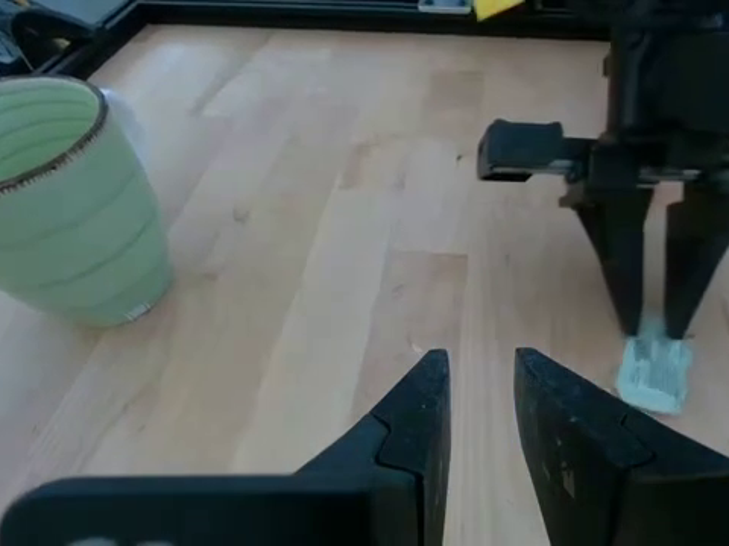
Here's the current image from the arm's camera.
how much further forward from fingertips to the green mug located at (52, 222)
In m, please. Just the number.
0.092

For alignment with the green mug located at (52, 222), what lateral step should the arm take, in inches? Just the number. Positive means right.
-6.3

